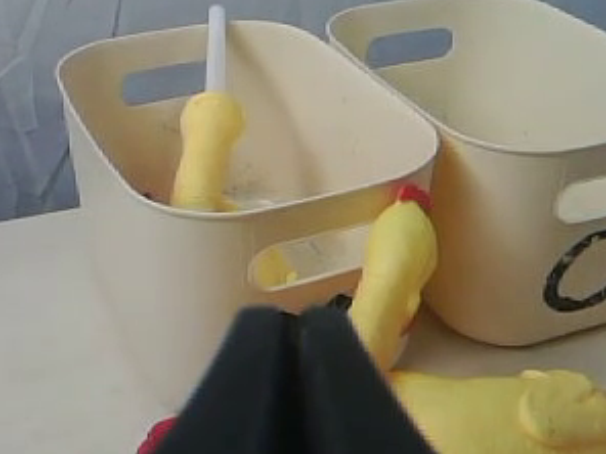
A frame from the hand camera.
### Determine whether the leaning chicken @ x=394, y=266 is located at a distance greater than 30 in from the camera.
no

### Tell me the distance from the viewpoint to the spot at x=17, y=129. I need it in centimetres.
around 86.9 cm

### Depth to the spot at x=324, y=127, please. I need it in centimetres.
around 68.2 cm

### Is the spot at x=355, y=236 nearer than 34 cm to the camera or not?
no

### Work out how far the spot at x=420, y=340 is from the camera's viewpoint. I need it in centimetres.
around 63.2 cm

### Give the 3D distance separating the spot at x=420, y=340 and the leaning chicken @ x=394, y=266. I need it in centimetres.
around 16.4 cm

